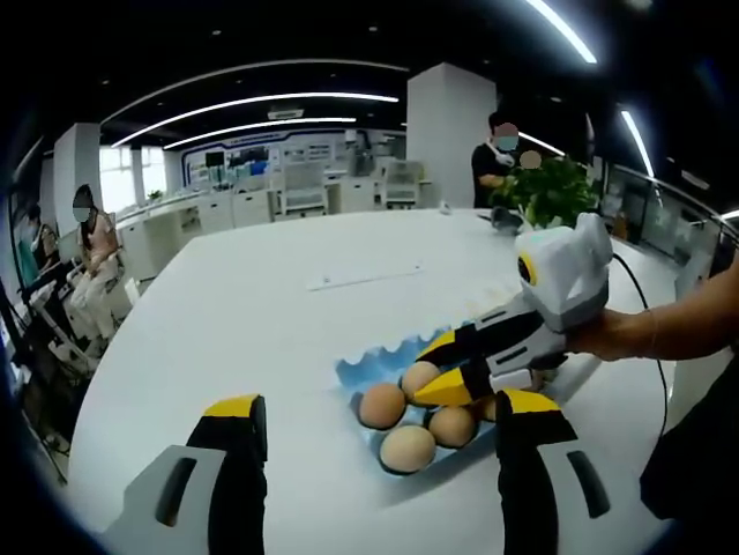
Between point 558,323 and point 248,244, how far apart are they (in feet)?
2.542

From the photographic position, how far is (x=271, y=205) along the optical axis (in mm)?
2309

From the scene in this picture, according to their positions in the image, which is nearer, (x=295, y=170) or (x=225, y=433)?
(x=225, y=433)

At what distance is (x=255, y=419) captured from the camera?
0.076 meters

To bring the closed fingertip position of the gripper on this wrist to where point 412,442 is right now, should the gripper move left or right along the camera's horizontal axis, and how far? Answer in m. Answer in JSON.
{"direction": "right", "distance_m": 0.029}

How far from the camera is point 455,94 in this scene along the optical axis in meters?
2.462

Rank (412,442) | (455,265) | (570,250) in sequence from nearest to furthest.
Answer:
(570,250) < (412,442) < (455,265)

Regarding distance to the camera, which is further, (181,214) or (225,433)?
(181,214)

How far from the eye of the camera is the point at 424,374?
0.673ft

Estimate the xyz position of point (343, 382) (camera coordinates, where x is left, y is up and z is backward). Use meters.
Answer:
(0.035, -0.104, -0.239)

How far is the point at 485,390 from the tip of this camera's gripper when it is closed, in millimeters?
98

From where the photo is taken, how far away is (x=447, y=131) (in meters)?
2.647

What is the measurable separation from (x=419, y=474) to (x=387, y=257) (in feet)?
1.586

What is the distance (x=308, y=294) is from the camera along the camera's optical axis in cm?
43.2

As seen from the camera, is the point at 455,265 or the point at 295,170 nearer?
the point at 455,265

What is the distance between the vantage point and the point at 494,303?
0.357 m

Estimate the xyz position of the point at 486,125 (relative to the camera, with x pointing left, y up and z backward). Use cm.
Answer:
(-158.9, 225.6, -276.4)

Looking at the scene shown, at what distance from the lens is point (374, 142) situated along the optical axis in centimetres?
573.8

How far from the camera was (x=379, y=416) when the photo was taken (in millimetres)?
183

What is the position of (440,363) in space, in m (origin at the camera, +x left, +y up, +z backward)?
(-0.062, -0.080, -0.226)

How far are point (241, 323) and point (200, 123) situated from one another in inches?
264.63

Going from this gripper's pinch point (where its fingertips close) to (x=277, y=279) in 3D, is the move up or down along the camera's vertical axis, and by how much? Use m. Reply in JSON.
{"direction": "up", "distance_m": 0.056}

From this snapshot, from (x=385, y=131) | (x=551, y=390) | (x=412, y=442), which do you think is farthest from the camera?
(x=385, y=131)

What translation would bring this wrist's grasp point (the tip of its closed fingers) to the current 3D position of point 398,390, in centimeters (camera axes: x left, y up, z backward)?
(-2.2, -4.6, -7.8)

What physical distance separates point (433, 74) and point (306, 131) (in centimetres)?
406.5

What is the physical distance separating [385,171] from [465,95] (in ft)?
5.747

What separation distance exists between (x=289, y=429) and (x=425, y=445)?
0.135 m
